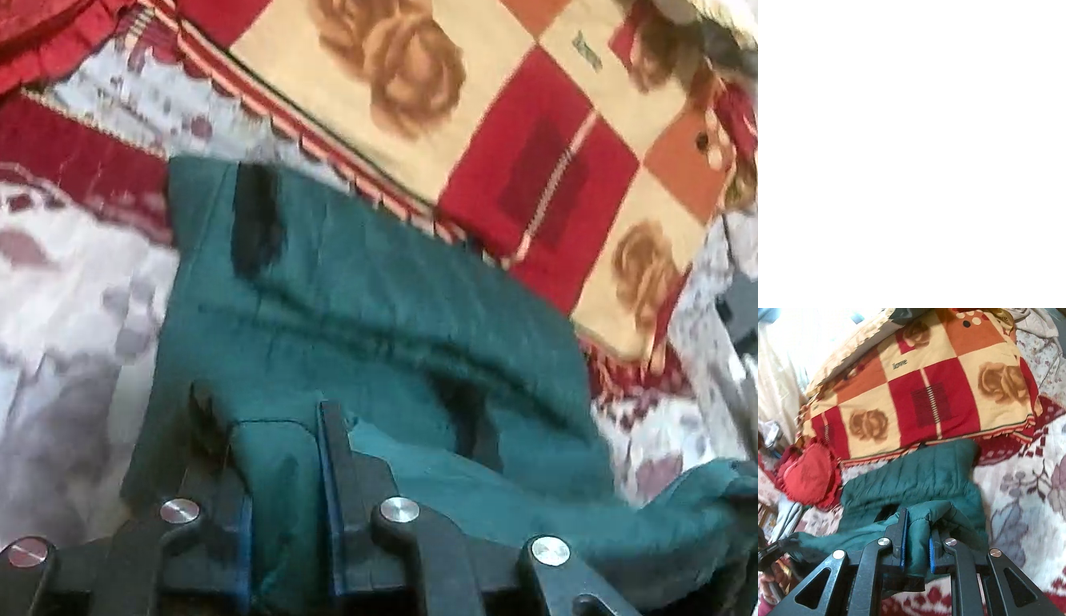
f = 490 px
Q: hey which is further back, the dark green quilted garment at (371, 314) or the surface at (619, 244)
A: the surface at (619, 244)
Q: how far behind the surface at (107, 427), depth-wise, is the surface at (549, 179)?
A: ~38.4cm
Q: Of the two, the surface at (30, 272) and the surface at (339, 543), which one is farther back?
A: the surface at (30, 272)
